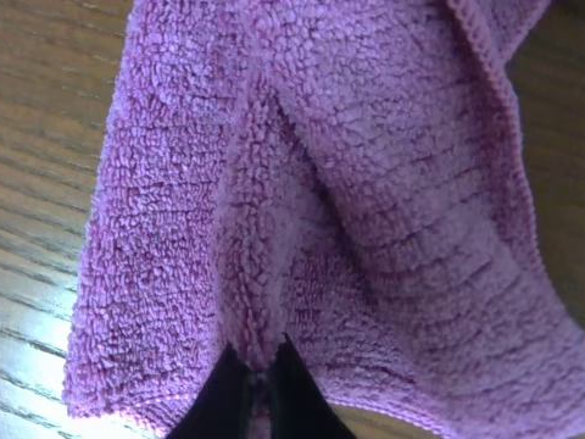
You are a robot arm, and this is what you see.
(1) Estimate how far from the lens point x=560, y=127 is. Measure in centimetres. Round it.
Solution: Roughly 12 cm.
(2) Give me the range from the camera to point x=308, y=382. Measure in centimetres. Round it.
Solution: Maybe 7 cm.
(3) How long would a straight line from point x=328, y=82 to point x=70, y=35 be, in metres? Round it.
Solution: Somewhere around 0.08 m.
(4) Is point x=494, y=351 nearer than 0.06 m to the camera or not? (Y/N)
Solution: N
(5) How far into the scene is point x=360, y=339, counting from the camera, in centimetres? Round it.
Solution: Approximately 12 cm.
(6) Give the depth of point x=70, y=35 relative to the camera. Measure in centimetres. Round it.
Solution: About 11 cm.
